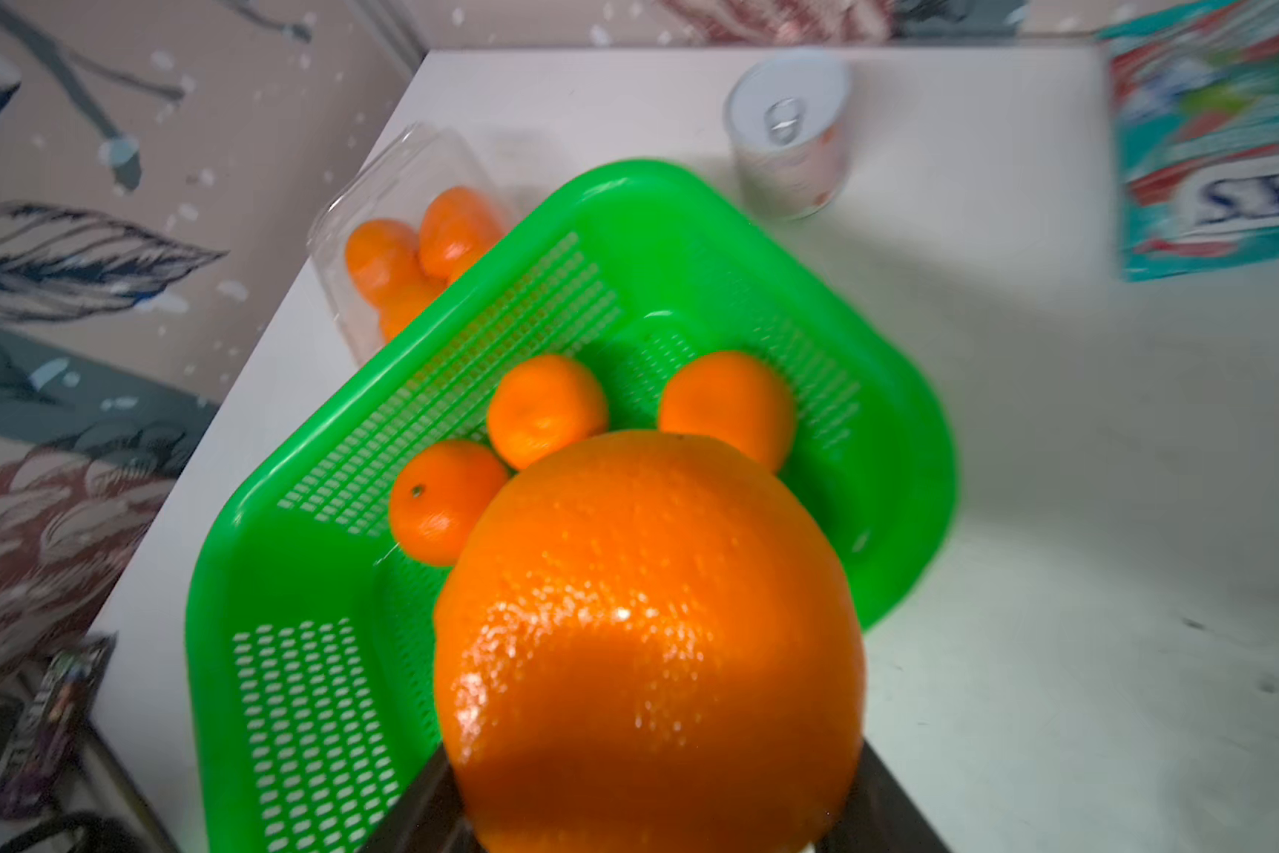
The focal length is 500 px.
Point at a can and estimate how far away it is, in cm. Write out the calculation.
Location: (787, 100)
Edges: (727, 131), (847, 134)
Size in the image = √((847 - 727)² + (134 - 131)²) = 120 px
Actual size ≈ 7.3 cm
Depth = focal length · actual size / size in the image = 500 · 7.3 / 120 = 30.4 cm
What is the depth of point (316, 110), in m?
0.56
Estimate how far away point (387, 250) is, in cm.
38.9
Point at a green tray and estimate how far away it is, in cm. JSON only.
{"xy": [634, 280], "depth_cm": 33.4}
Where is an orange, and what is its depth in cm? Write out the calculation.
Location: (649, 651)
Edges: (435, 660), (863, 660)
Size in the image = 863 - 435 = 428 px
Actual size ≈ 6.2 cm
Depth = focal length · actual size / size in the image = 500 · 6.2 / 428 = 7.2 cm
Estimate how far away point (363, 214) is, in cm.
40.1
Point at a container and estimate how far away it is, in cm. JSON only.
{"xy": [392, 174], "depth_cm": 40.4}
